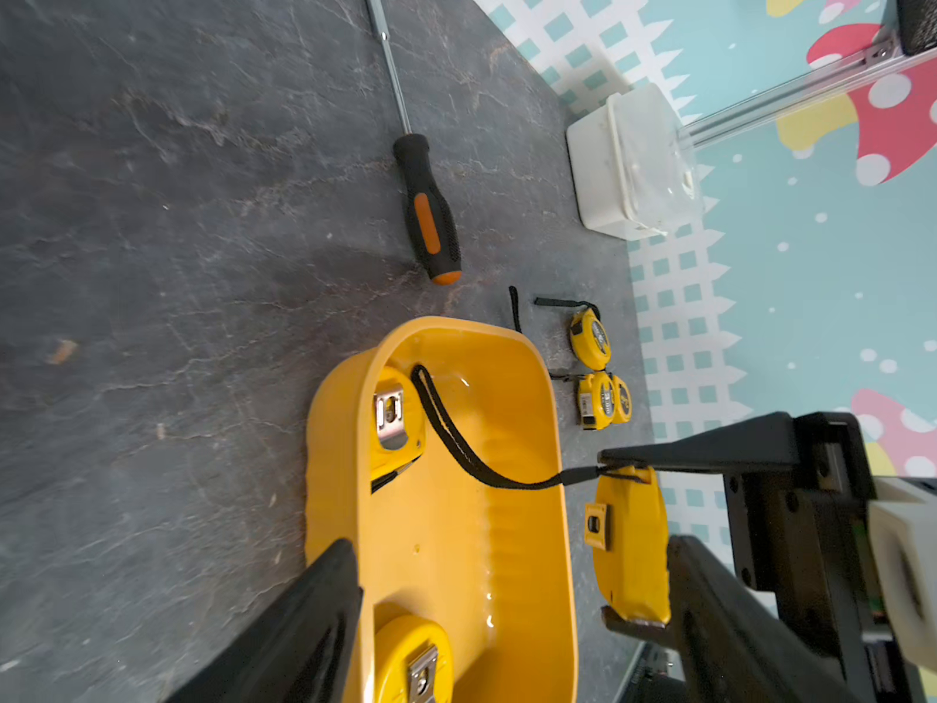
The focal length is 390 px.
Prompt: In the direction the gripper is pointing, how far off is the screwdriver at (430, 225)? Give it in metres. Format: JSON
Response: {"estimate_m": 0.205}

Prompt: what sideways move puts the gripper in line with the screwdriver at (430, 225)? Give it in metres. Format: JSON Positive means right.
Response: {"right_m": -0.052}

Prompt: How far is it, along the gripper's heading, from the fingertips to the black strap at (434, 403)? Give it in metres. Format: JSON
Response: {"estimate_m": 0.138}

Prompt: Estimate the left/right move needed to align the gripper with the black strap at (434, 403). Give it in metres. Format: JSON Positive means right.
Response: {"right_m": -0.046}

